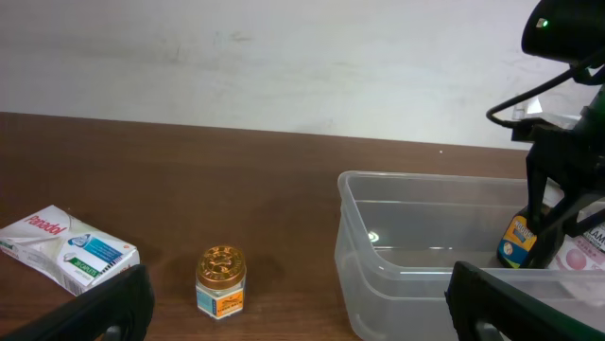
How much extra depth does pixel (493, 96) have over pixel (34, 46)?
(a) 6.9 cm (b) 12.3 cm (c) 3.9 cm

(b) 12.3 cm

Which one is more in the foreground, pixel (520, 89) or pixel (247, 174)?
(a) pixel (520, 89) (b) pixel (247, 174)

(b) pixel (247, 174)

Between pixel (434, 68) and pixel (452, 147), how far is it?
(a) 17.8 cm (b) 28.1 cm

(a) 17.8 cm

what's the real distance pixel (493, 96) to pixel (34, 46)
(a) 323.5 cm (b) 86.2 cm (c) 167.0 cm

(b) 86.2 cm

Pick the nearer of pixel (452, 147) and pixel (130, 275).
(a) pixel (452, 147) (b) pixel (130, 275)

(b) pixel (130, 275)

